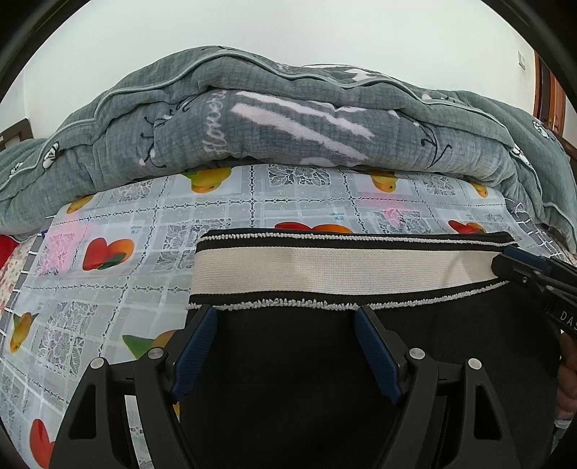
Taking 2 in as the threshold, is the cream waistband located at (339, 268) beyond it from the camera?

yes

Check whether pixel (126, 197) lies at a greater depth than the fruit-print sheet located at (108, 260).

yes

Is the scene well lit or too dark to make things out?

It's well lit.

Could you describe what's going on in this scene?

A dark piece of clothing with a wide cream band is spread out on a bed, with black gripper fingers reaching in over it. The bed has a pale sheet printed with colourful fruit, and a bunched-up grey blanket lies along the far side. Behind it is a plain white wall.

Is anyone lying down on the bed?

No, nobody is.

